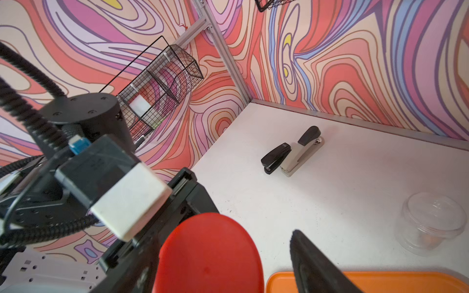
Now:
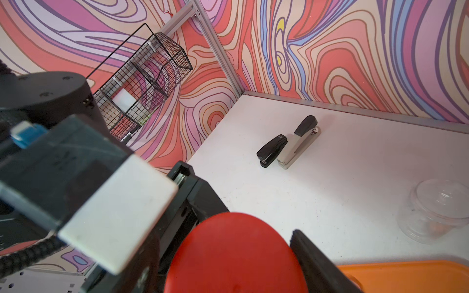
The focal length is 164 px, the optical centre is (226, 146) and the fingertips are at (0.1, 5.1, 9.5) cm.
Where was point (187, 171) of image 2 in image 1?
[189, 176]
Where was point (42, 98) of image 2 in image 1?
[90, 115]
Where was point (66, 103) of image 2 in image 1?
[104, 117]
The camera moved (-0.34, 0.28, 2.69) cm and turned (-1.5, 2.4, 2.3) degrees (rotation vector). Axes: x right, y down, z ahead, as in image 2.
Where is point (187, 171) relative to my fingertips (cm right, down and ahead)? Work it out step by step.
Same point in image 1: (189, 176)
Lens distortion: small
Corrected for the turn = (189, 176) rotated by (1.5, -2.4, -2.3) degrees = (183, 173)
Shift in x = 183 - 187 = -4 px, too small to triangulate
Estimated depth ≈ 14.9 cm
Right of the camera ≈ -3.6 cm
Down from the camera ≈ 2.1 cm
From the fingertips = (right, down, depth) - fingertips = (-3.6, 2.1, 14.9) - (0.1, 5.1, 9.5) = (-3.7, -3.0, 5.4) cm
Would closing now pinch that exact spot? no
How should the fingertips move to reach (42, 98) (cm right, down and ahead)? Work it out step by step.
Same point in image 1: (90, 115)
Lens distortion: small
Corrected for the turn = (90, 115) rotated by (1.5, -2.4, -2.3) degrees = (76, 115)
Shift in x = 76 - 42 = 34 px
Pixels from centre = 76 - 226 = -150 px
Depth = (focal length · move right - pixels from centre · move ahead) / shift = (164 · (-0.34) - (-150) · 2.69) / 34 = (-55.76 - (-403.5)) / 34 = 347.74 / 34 = 10.2 cm
Right of the camera ≈ -11.5 cm
Down from the camera ≈ -2.8 cm
From the fingertips = (right, down, depth) - fingertips = (-11.5, -2.8, 10.2) - (0.1, 5.1, 9.5) = (-11.6, -7.9, 0.7) cm
Would closing now pinch that exact spot? no
